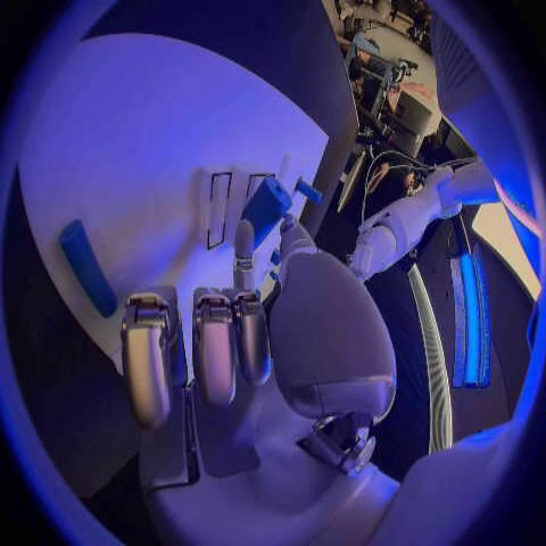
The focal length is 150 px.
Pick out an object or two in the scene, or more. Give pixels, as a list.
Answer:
- blue cylinder [88, 269]

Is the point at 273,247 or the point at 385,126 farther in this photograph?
the point at 385,126

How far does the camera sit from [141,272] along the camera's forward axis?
89 mm

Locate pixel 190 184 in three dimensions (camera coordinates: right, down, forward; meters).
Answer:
(-0.056, -0.050, 0.094)

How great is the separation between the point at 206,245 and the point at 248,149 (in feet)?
0.254

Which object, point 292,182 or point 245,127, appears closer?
point 245,127

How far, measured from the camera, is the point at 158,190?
0.250 feet

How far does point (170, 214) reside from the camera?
0.091 metres

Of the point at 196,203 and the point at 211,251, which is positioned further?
the point at 211,251

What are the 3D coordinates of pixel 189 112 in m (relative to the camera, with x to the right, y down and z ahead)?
(-0.048, -0.077, 0.065)

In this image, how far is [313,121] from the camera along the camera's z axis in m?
0.177

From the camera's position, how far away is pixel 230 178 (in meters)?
0.105

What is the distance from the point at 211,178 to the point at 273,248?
0.200 m

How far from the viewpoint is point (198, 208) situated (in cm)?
11.0

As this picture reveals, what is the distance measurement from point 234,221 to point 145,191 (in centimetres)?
7.8

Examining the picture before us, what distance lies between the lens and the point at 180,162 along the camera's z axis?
7.9 cm

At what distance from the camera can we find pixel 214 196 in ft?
0.337

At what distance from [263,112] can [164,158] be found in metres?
0.090
